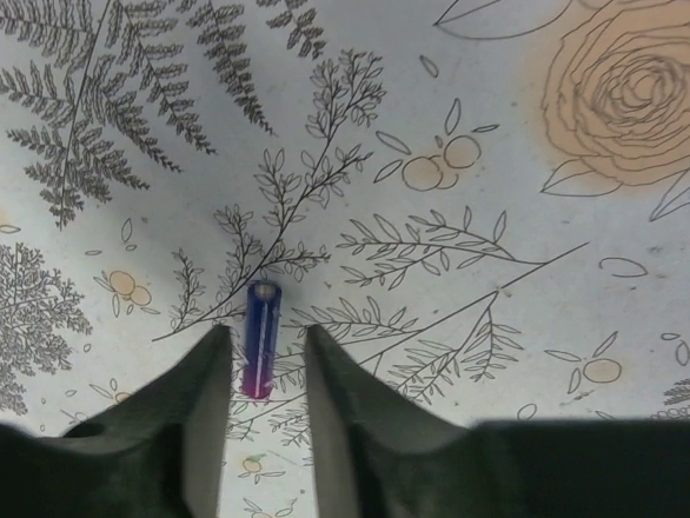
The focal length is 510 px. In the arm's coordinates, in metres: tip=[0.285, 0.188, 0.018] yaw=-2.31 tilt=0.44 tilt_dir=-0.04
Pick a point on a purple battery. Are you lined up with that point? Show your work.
Purple battery: at (264, 291)
Spot straight below the gripper: (279, 314)
Gap right in the image ≈ -0.005 m
Gap up in the image ≈ 0.007 m
Image right, in the arm's axes = (cos(yaw), sin(yaw)) = (cos(-2.31), sin(-2.31)) = (-0.674, -0.739)
Image up, in the arm's axes = (-sin(yaw), cos(yaw)) = (0.739, -0.674)
Move = gap right * image right + gap up * image up = -0.005 * (-0.674, -0.739) + 0.007 * (0.739, -0.674) = (0.009, -0.001) m
Goal = tip + move = (0.285, 0.188) + (0.009, -0.001) = (0.294, 0.187) m
Distance to move = sqrt(0.009^2 + (-0.001)^2) = 0.009 m
Lined up (within 0.02 m)? 0.009 < 0.02, so yes
